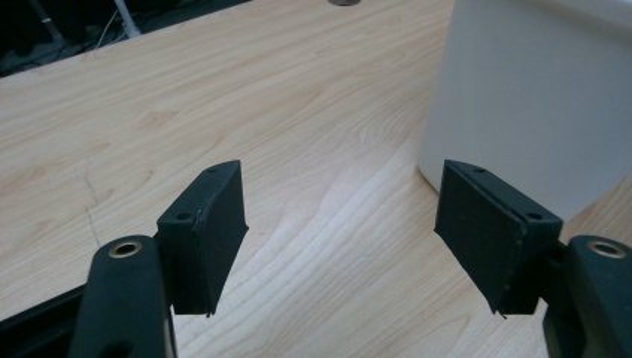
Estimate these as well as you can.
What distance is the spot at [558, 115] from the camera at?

Its depth is about 0.142 m.

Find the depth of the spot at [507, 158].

The camera is 0.175 m from the spot at [507, 158].

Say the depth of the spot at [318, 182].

I'd estimate 0.257 m.

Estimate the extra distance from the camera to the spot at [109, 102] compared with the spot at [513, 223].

Around 0.255 m, I think.

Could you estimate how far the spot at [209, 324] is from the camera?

I'd say 0.191 m.

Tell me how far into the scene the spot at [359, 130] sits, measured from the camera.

0.293 m.

